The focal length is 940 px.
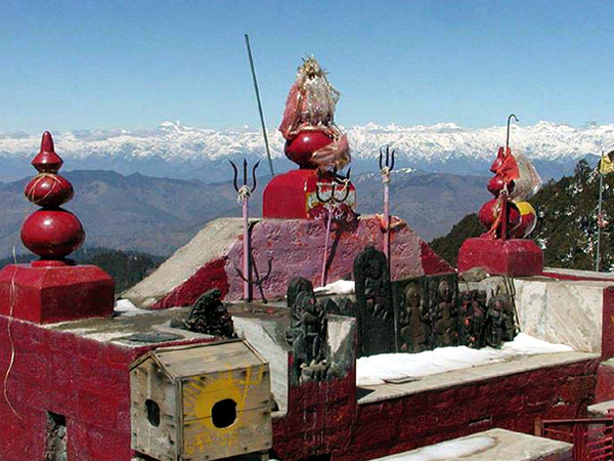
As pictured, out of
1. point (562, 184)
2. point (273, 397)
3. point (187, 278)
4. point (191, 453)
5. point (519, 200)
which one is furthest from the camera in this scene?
point (562, 184)

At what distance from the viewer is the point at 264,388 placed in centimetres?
694

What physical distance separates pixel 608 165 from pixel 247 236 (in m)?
15.6

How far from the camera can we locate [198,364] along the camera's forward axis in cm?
676

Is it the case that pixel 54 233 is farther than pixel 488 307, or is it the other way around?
pixel 488 307

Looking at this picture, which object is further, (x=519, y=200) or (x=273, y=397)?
(x=519, y=200)

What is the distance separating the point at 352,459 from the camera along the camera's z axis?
8516mm

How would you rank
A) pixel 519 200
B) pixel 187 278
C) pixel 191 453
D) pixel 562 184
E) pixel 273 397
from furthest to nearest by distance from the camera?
pixel 562 184 > pixel 519 200 > pixel 187 278 > pixel 273 397 > pixel 191 453

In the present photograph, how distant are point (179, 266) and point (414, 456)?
388 cm

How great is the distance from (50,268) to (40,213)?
621 mm

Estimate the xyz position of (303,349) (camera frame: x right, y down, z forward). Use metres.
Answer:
(-0.03, 1.03, 8.13)

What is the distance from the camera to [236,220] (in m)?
10.9

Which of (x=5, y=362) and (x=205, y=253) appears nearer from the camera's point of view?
(x=5, y=362)

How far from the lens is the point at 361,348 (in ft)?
33.1

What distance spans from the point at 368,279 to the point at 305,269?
3.50 ft

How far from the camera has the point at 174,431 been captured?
6.57 m

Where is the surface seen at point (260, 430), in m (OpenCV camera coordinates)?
(-0.34, 1.48, 6.95)

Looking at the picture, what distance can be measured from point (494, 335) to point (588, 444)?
2791mm

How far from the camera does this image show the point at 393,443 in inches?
349

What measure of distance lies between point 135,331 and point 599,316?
6.09 m

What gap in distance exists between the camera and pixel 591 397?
11.1m

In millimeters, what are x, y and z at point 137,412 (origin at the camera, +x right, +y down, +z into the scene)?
(-1247, 1338, 6934)

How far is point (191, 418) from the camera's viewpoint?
657cm
